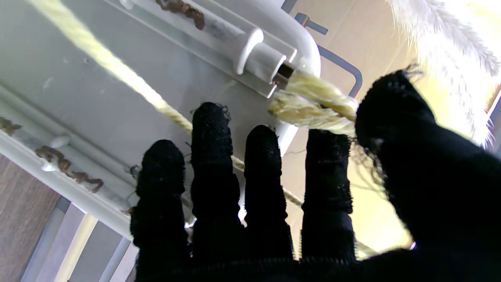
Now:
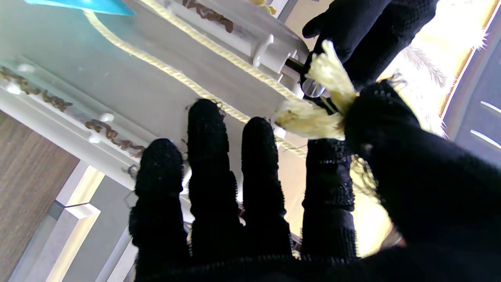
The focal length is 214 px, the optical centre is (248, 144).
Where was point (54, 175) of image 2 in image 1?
hidden
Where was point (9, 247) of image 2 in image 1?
[21, 240]
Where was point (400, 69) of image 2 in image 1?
[440, 54]
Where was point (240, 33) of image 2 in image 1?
[215, 30]
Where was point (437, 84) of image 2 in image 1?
[487, 71]
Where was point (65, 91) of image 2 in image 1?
[15, 109]
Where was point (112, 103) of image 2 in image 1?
[69, 123]
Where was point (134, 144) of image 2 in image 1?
[90, 177]
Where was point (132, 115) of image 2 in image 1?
[91, 139]
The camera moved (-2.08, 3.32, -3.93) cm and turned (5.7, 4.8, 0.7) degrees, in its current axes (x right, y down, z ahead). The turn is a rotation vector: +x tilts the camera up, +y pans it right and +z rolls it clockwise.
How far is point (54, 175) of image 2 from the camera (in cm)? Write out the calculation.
In image 1: hidden, so can't triangulate
Depth by eye ~ 37.4 cm
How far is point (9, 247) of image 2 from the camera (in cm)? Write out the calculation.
In image 1: (21, 240)
Lens distortion: too large to triangulate
Depth by eye ~ 35.8 cm
